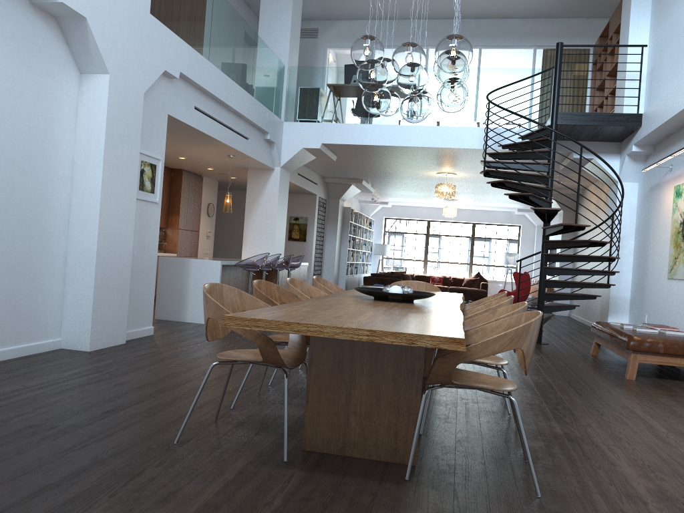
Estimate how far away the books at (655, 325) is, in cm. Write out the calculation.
Opposite edges: (643, 324), (672, 328)
Physical span ≈ 36.3 cm
Span in pixels = √((672 − 643)² + (328 − 324)²) = 29 px
Focal length ≈ 590 px
Distance = focal length × physical span ÷ span in pixels = 590 × 36.3 ÷ 29 = 738.5 cm
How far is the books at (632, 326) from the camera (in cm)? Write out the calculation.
Opposite edges: (621, 326), (647, 327)
Physical span ≈ 31.0 cm
Span in pixels = √((647 − 621)² + (327 − 326)²) = 26 px
Distance = focal length × physical span ÷ span in pixels = 590 × 31.0 ÷ 26 = 703.5 cm
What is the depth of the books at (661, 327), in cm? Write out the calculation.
Opposite edges: (646, 326), (679, 329)
Physical span ≈ 39.2 cm
Span in pixels = √((679 − 646)² + (329 − 326)²) = 33 px
Distance = focal length × physical span ÷ span in pixels = 590 × 39.2 ÷ 33 = 700.8 cm
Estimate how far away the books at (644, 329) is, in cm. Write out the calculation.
Opposite edges: (633, 328), (658, 331)
Physical span ≈ 29.1 cm
Span in pixels = √((658 − 633)² + (331 − 328)²) = 25 px
Distance = focal length × physical span ÷ span in pixels = 590 × 29.1 ÷ 25 = 686.8 cm
